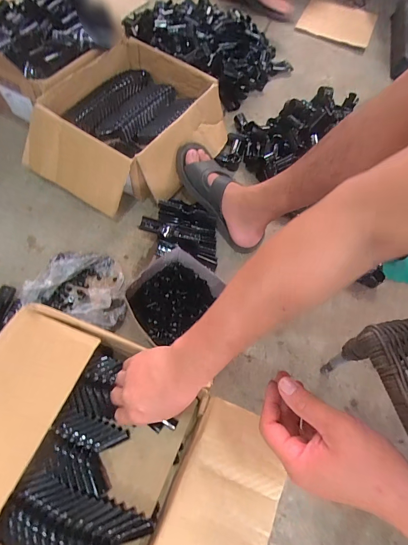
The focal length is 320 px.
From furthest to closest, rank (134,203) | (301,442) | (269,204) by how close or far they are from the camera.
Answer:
(134,203) → (269,204) → (301,442)

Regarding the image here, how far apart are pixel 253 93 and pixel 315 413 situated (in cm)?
96.4

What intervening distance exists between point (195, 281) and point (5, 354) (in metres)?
0.34

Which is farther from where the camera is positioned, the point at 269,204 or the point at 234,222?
the point at 234,222

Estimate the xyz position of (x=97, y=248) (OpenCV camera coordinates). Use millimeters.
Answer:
(-234, -52, 707)

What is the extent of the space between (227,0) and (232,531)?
5.722 ft

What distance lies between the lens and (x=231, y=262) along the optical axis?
2.363 ft

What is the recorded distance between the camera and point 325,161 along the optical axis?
510mm

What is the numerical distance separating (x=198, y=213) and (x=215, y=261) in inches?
4.65

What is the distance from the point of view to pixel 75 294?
650 millimetres

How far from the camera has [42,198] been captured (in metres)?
0.77

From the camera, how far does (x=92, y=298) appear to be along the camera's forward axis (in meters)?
0.61

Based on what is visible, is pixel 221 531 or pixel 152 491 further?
pixel 152 491

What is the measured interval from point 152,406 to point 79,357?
0.16 metres

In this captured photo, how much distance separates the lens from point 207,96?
0.78 m

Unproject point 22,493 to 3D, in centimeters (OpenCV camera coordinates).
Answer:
(-24.6, 30.1, 43.9)

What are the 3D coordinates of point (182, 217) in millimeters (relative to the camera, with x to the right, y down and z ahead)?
(-47, -122, 716)

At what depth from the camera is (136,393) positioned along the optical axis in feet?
1.28

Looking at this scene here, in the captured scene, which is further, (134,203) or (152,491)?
(134,203)

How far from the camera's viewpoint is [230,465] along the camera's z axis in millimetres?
416

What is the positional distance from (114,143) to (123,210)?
0.514 ft

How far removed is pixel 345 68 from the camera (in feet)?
3.58

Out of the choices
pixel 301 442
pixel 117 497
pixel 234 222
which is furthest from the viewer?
pixel 234 222
